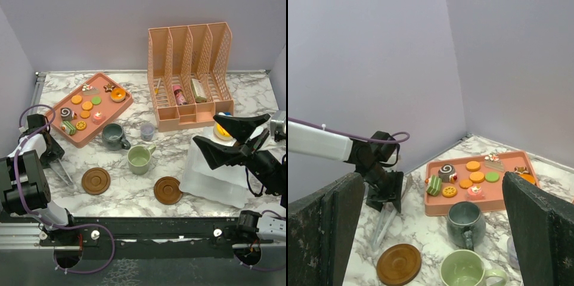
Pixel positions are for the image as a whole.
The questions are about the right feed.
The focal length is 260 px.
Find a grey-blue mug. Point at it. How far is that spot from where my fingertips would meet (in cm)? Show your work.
Where the fingertips would meet: pixel (431, 178), depth ≈ 14.9 cm
Grey-blue mug: pixel (466, 223), depth ≈ 61.6 cm
Forward = object depth − fingertip depth = 61.6 − 14.9 = 46.7 cm
Right of the fingertips ≈ 6.5 cm
Down from the fingertips ≈ 16.9 cm
Straight-line distance = √(forward² + right² + down²) = √(46.7² + 6.5² + 16.9²) = 50.1 cm
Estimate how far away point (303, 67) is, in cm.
69.0
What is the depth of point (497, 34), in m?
0.818
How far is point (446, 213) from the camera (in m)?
0.737
